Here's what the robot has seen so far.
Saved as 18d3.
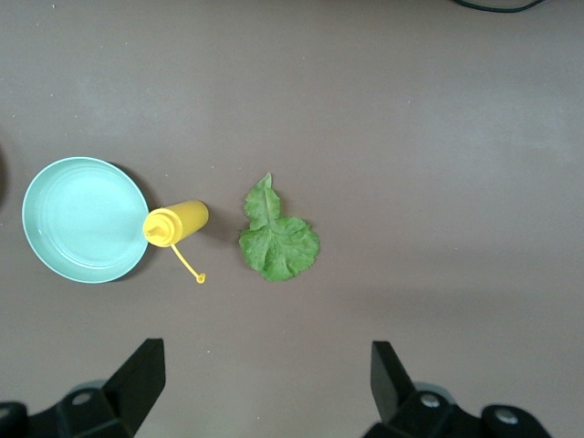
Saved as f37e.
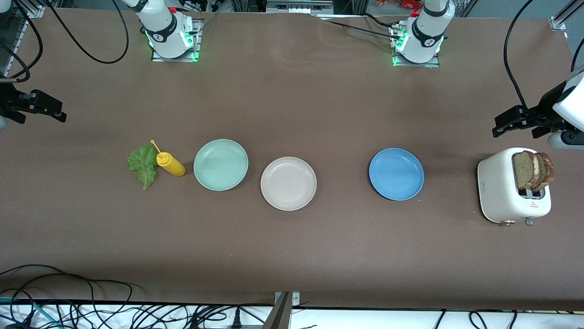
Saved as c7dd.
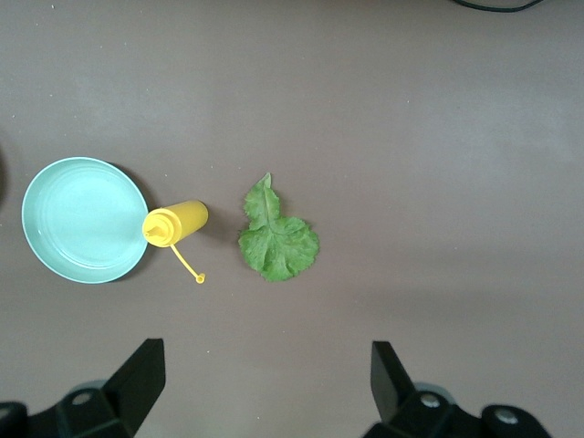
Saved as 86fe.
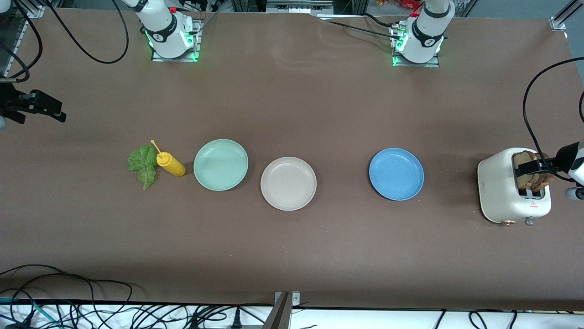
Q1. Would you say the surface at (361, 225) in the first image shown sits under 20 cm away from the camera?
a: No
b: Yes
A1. a

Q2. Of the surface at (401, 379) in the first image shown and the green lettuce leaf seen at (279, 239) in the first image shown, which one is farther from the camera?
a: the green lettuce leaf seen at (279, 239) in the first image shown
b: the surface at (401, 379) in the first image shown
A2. a

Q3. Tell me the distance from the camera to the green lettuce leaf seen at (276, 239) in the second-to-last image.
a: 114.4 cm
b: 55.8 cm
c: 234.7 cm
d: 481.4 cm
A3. b

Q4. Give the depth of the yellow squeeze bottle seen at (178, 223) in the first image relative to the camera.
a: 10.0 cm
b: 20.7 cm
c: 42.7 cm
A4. c

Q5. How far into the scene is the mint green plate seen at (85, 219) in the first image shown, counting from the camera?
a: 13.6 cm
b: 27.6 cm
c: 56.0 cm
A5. c

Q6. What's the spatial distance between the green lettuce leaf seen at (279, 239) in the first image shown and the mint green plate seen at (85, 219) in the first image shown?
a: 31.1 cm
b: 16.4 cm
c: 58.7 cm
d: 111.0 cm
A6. a

